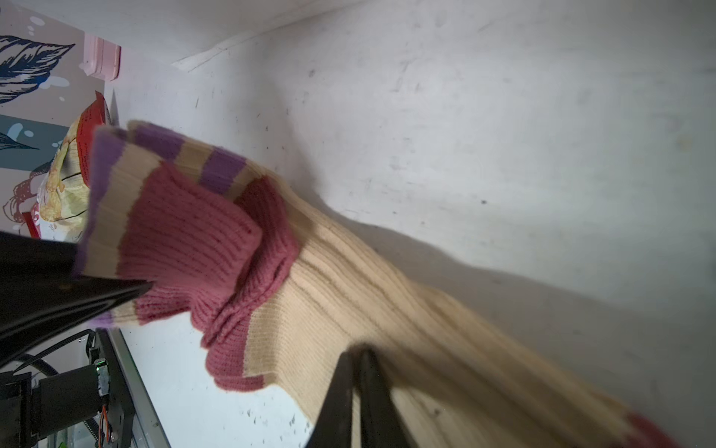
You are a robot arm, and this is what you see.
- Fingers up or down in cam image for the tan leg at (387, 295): Up
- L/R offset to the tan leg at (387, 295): Right by 0.012m
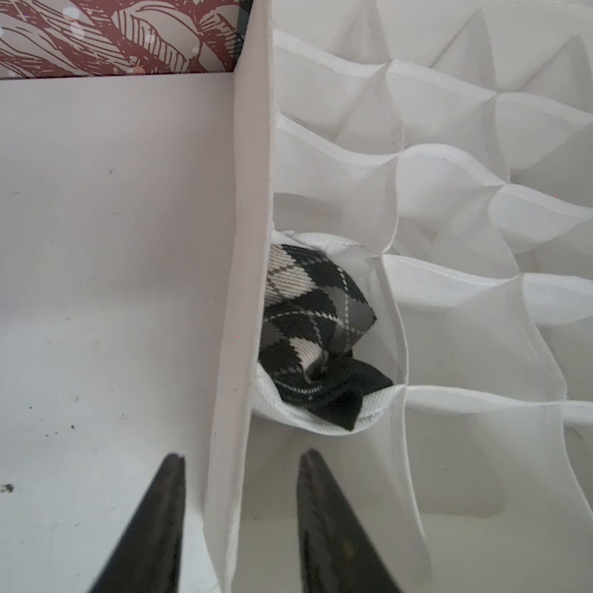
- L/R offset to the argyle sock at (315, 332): Right by 0.037m
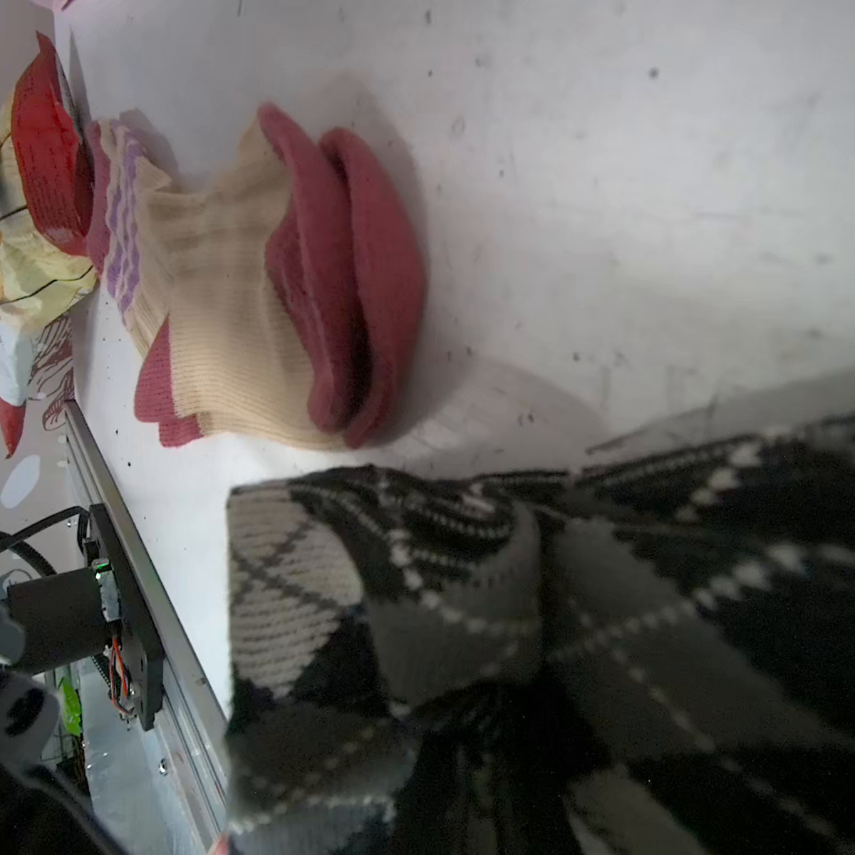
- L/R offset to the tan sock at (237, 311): Left by 0.081m
